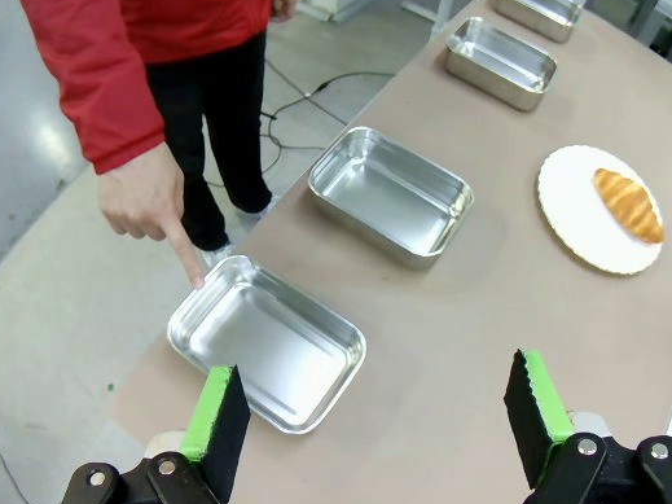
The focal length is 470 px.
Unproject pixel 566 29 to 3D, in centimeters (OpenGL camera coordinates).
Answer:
(45.4, 43.9, -77.8)

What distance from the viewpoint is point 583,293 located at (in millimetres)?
563

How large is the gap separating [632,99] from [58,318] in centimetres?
173.8

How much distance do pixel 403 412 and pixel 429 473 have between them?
7.3 centimetres

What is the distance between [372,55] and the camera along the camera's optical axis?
6.694ft

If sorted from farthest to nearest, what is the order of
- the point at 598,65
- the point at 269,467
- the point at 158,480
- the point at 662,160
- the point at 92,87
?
the point at 598,65
the point at 662,160
the point at 269,467
the point at 92,87
the point at 158,480

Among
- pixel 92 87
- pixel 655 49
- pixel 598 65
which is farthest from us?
pixel 655 49

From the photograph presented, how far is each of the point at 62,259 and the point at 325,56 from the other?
1.410 m

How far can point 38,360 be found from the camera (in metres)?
1.330

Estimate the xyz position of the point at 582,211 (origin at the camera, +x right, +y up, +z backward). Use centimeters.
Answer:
(35.6, 5.8, -61.7)

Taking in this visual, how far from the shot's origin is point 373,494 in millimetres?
443

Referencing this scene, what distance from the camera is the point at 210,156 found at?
172.7cm

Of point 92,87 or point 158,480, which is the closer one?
point 158,480

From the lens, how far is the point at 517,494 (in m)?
0.446

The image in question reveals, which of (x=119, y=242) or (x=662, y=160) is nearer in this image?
(x=662, y=160)

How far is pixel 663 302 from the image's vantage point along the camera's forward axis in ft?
1.849

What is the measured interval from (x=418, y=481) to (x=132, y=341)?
47.12 inches

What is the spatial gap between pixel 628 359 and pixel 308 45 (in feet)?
6.386

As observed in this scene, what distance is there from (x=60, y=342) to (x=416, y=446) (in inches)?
53.29

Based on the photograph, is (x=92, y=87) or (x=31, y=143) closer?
(x=92, y=87)

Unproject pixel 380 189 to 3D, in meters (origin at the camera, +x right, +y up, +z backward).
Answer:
(0.058, 0.082, -0.614)

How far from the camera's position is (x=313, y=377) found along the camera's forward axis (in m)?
0.496

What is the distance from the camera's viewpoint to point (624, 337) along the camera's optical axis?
537 millimetres
